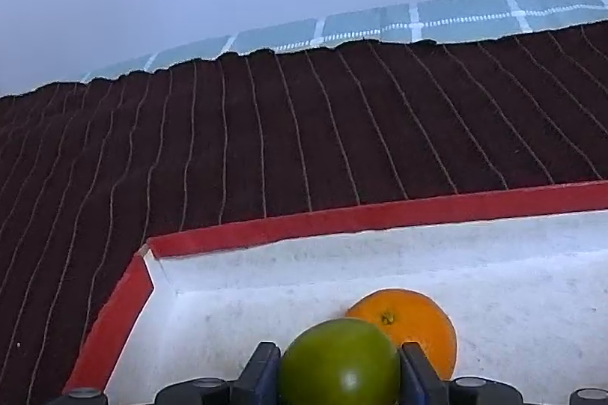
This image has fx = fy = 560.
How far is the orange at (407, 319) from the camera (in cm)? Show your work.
Real size ≈ 3.6 cm
Opposite edges: (368, 294), (457, 351)
Size in pixels = √((457 - 368)² + (351 - 294)²) = 106 px
Depth = focal length × real size / size in pixels = 560 × 3.6 / 106 = 19.0 cm
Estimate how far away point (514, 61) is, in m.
0.367
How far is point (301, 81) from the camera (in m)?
0.404
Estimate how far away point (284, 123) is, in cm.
36.2
